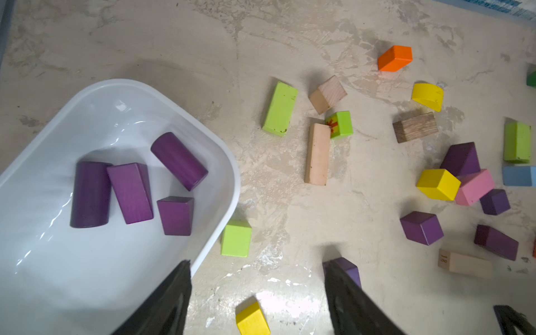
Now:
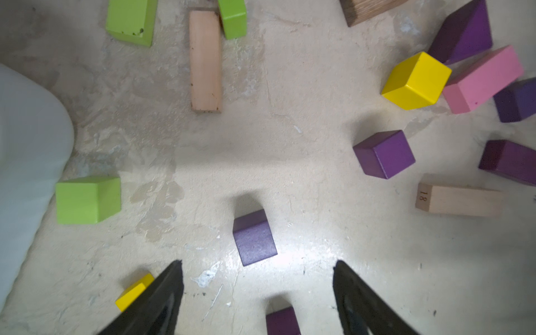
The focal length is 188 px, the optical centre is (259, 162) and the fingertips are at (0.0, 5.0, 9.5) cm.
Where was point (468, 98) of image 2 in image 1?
[467, 197]
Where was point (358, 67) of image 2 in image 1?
[403, 167]
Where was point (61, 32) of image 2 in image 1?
[227, 119]
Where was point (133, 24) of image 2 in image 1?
[282, 126]
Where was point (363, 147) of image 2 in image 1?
[409, 221]
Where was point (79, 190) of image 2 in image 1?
[240, 232]
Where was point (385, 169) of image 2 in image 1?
[427, 239]
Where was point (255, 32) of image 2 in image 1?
[345, 137]
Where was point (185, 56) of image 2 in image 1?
[302, 146]
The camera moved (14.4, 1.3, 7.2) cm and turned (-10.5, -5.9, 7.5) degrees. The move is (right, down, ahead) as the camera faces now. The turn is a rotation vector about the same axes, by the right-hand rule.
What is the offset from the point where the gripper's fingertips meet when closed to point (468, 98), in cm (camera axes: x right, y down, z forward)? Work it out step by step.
Same point in image 1: (467, 197)
Lens distortion: small
Corrected for the turn = (467, 197) rotated by (10.5, 5.9, -7.5) degrees = (516, 132)
Shift in x = 516 - 468 = 48 px
Pixels from centre = 516 - 259 = 257 px
Depth = (focal length · move right - pixels from centre · move ahead) / shift = (188 · 14.4 - 257 · 7.2) / 48 = (2707.2 - 1850.4) / 48 = 856.8 / 48 = 17.8 cm
Right of the camera ≈ 20.0 cm
Down from the camera ≈ -5.7 cm
From the fingertips = (right, down, depth) - fingertips = (20.0, -5.7, 17.8) - (0.0, 5.0, 9.5) = (20.0, -10.7, 8.3) cm
Would closing now pinch that exact spot? no
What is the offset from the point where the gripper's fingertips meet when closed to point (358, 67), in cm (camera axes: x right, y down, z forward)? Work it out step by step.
Same point in image 1: (403, 167)
Lens distortion: small
Corrected for the turn = (403, 167) rotated by (10.5, 5.9, -7.5) degrees = (437, 109)
Shift in x = 437 - 358 = 79 px
Pixels from centre = 437 - 259 = 178 px
Depth = (focal length · move right - pixels from centre · move ahead) / shift = (188 · 14.4 - 178 · 7.2) / 79 = (2707.2 - 1281.6) / 79 = 1425.6 / 79 = 18.0 cm
Right of the camera ≈ 9.5 cm
Down from the camera ≈ -8.6 cm
From the fingertips = (right, down, depth) - fingertips = (9.5, -8.6, 18.0) - (0.0, 5.0, 9.5) = (9.5, -13.6, 8.5) cm
Would closing now pinch that exact spot? no
